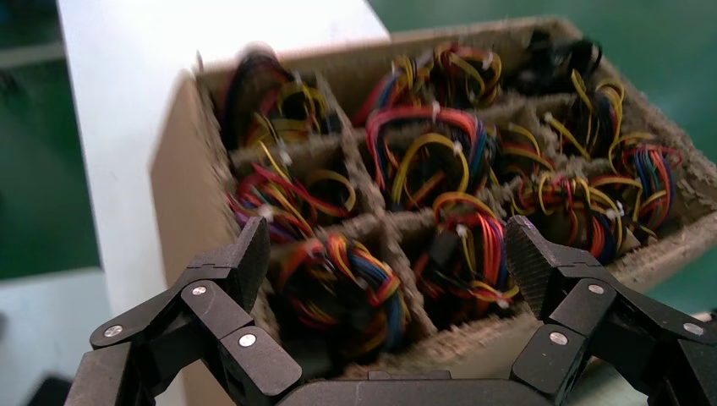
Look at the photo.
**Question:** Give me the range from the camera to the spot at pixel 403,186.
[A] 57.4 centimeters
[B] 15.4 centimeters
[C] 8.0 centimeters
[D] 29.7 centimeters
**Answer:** [D] 29.7 centimeters

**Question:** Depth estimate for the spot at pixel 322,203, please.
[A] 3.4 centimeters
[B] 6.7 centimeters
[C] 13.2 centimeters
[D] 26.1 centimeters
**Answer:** [D] 26.1 centimeters

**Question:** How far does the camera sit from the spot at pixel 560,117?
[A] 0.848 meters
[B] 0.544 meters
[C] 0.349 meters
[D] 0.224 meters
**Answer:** [C] 0.349 meters

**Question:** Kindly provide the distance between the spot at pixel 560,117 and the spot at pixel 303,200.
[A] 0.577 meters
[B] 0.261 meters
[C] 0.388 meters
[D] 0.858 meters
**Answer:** [B] 0.261 meters

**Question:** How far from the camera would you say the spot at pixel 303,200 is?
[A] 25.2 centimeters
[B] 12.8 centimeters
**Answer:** [A] 25.2 centimeters

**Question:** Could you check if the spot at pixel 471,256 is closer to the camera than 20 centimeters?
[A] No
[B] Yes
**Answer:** [A] No

